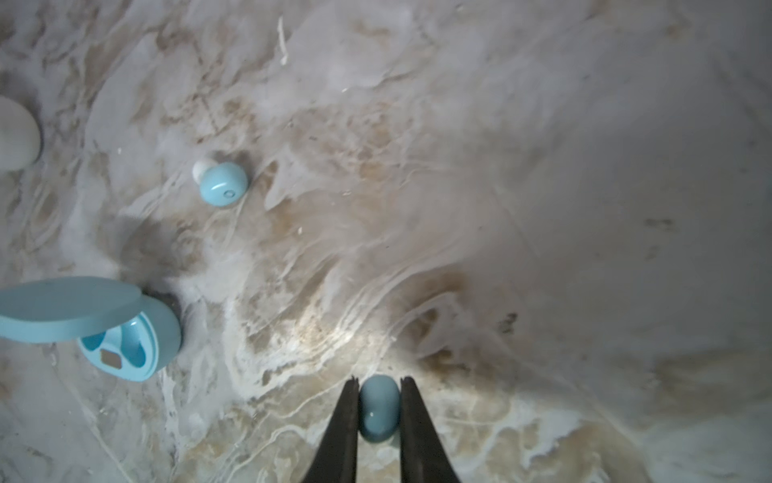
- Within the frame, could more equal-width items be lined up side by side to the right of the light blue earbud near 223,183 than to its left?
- yes
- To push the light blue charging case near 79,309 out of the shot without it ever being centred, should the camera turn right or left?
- right
